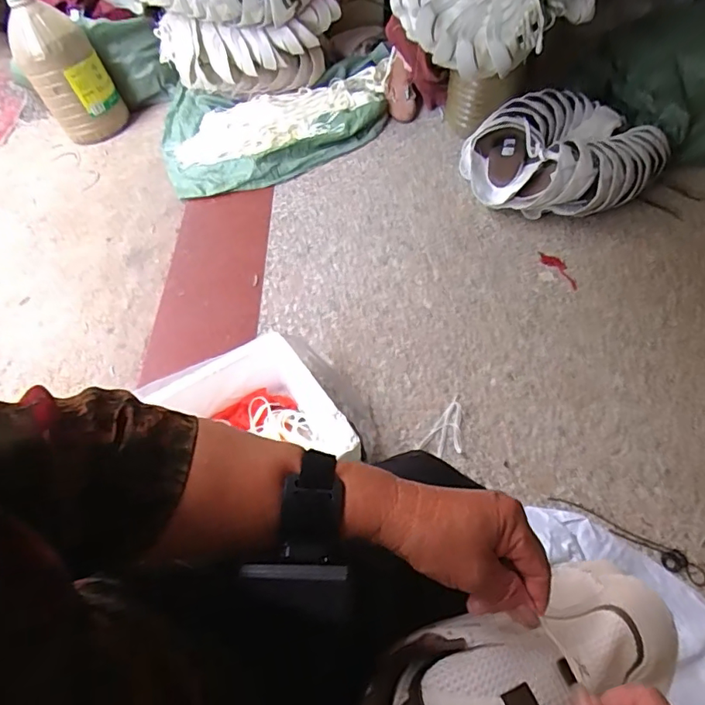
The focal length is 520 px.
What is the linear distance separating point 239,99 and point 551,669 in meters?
1.54

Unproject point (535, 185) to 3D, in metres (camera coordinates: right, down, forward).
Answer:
(0.426, -0.388, 1.183)

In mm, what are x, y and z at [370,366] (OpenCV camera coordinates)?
(36, 25, 1010)

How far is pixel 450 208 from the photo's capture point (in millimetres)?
1257

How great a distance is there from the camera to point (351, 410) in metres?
0.97

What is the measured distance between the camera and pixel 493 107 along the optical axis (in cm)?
126.8

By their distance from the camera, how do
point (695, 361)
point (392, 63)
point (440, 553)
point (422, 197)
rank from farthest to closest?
point (392, 63) → point (422, 197) → point (695, 361) → point (440, 553)

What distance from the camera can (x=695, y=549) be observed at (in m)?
0.80

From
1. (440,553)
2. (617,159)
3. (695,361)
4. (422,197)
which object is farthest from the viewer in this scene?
(422,197)

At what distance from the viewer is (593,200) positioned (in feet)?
3.75

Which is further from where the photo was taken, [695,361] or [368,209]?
[368,209]

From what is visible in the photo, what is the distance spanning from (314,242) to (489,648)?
0.98 metres

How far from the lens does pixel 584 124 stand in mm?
1197

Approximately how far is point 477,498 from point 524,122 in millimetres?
1129

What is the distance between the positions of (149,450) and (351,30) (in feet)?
5.35

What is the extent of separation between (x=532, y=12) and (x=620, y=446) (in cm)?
86.7

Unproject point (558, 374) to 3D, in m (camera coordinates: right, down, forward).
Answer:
(0.396, 0.042, 0.992)

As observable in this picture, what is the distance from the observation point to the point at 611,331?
1033 mm

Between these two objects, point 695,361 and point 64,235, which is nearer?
point 695,361

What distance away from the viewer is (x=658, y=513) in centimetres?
83.7

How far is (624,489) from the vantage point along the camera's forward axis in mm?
861

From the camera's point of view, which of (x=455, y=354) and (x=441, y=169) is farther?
(x=441, y=169)

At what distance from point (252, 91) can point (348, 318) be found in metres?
0.82
